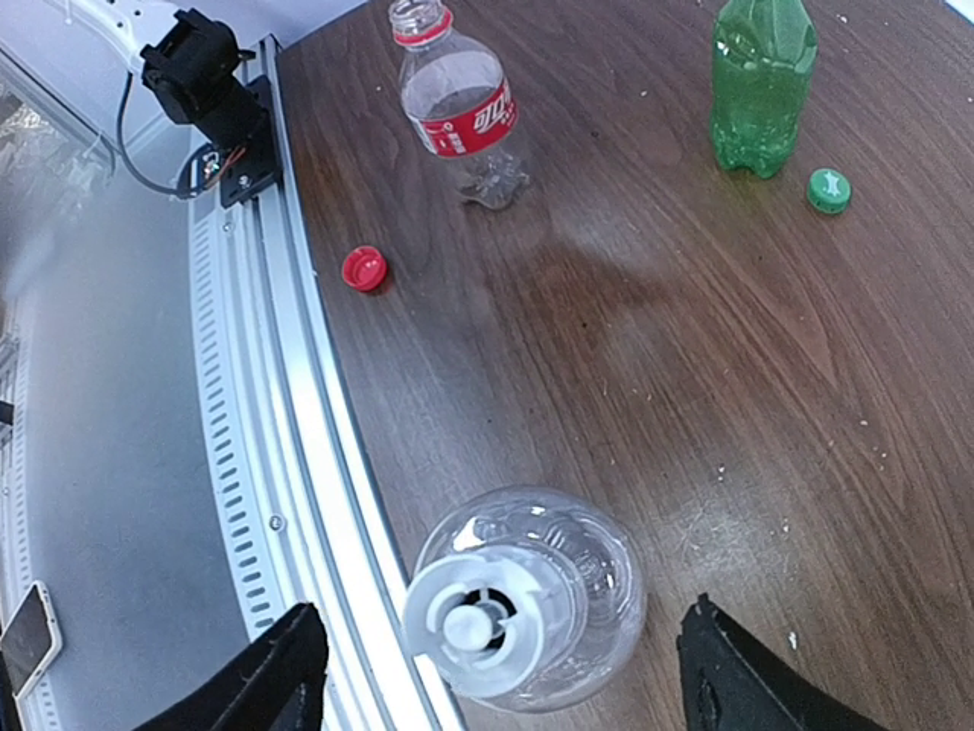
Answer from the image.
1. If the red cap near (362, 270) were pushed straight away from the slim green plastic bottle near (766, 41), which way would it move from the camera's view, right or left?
left
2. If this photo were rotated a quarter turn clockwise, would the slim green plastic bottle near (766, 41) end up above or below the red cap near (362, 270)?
below
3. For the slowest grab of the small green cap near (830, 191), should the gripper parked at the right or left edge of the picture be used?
left
